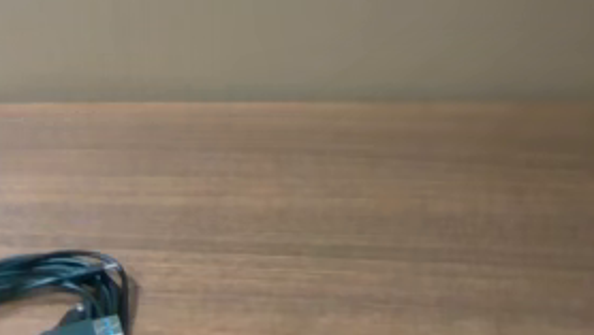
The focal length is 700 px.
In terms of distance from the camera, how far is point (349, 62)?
0.633m

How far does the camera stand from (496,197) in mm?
482

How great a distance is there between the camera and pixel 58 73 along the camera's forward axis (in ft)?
2.176

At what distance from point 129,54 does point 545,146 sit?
379 millimetres

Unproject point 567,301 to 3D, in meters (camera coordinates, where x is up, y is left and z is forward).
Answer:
(-0.074, -0.149, 0.386)

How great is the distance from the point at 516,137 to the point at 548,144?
0.025 meters

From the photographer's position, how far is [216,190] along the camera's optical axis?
0.506m

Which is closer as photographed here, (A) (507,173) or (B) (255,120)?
(A) (507,173)

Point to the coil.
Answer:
(24, 333)

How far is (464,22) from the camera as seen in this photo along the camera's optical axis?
604 mm

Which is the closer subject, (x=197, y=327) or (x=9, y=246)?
(x=197, y=327)

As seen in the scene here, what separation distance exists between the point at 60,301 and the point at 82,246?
55mm

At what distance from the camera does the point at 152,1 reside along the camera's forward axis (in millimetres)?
620

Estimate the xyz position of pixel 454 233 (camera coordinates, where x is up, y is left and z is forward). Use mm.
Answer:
(-42, -100, 446)

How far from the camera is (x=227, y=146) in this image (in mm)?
567

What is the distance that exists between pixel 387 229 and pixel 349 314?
0.278 ft

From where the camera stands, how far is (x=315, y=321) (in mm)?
381

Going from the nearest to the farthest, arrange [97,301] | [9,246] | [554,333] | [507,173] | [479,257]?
1. [554,333]
2. [97,301]
3. [479,257]
4. [9,246]
5. [507,173]
